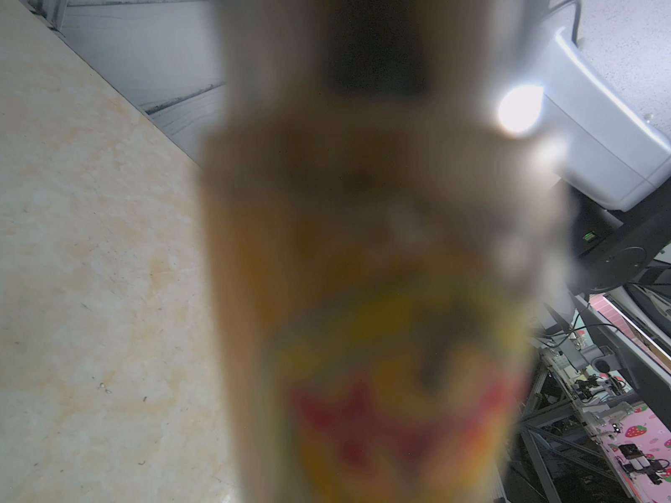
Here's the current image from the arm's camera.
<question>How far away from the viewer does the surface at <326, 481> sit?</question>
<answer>Roughly 6.3 cm</answer>
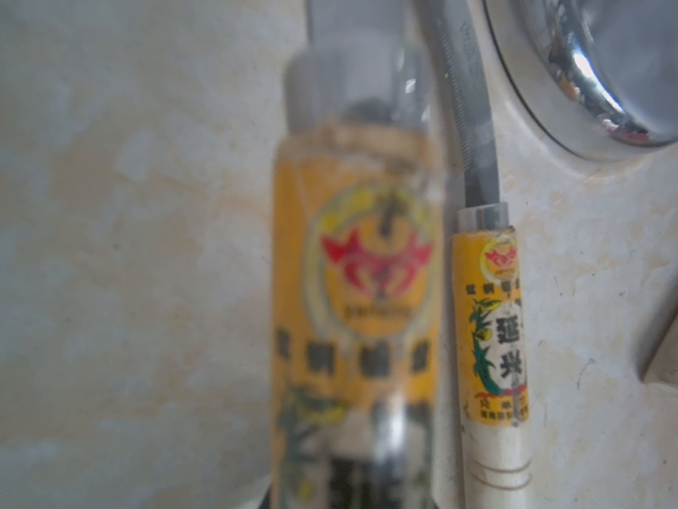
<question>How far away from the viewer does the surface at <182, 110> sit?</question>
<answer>Roughly 7.5 cm</answer>
